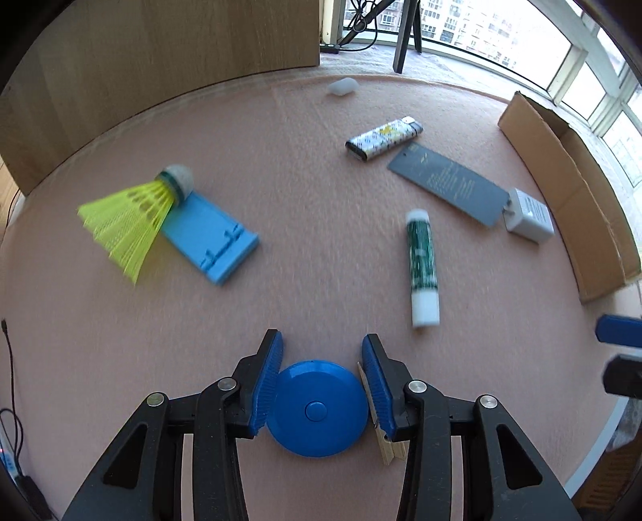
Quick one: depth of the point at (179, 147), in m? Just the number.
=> 0.176
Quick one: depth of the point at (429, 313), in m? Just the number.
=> 0.119
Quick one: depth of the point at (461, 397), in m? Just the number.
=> 0.116
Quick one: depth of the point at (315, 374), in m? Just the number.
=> 0.106
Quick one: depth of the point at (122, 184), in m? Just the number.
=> 0.161
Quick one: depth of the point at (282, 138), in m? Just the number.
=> 0.180
